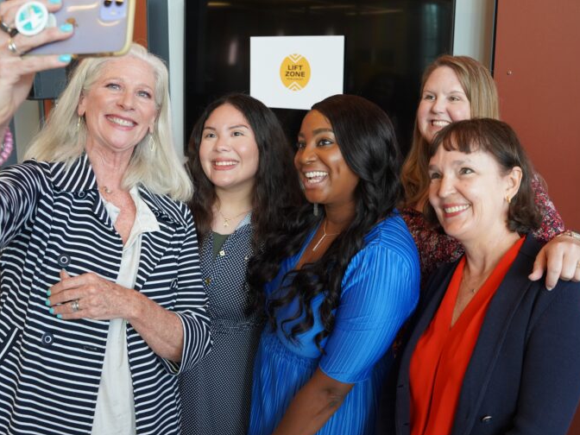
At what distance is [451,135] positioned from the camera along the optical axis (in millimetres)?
1503

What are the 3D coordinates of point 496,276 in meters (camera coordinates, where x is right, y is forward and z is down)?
(0.50, 1.41, 0.14)

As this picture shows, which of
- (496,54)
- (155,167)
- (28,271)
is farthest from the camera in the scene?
(496,54)

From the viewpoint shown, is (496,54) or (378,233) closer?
(378,233)

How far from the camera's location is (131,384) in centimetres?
159

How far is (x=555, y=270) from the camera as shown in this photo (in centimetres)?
124

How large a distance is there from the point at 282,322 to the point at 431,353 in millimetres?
454

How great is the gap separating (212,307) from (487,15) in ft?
8.42

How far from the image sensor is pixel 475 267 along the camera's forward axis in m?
1.51

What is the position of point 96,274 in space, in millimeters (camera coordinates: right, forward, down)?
(-480, 1497, 141)

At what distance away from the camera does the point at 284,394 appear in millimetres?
1774

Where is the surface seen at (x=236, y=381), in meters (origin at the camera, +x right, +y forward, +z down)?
(-0.18, 1.98, 0.54)

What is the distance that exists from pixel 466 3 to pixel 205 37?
1.87m

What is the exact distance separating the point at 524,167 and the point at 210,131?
1.07 meters

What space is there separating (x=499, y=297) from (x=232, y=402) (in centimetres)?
102

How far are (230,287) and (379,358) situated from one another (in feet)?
1.90

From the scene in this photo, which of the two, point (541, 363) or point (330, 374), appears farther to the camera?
point (330, 374)

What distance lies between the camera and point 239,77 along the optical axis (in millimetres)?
4323

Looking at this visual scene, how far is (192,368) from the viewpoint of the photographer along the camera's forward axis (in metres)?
1.96

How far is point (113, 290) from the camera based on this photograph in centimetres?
145

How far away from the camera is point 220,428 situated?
1.99 m

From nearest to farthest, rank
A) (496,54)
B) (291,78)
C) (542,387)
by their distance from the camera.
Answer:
1. (542,387)
2. (496,54)
3. (291,78)

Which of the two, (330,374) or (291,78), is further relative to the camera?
(291,78)
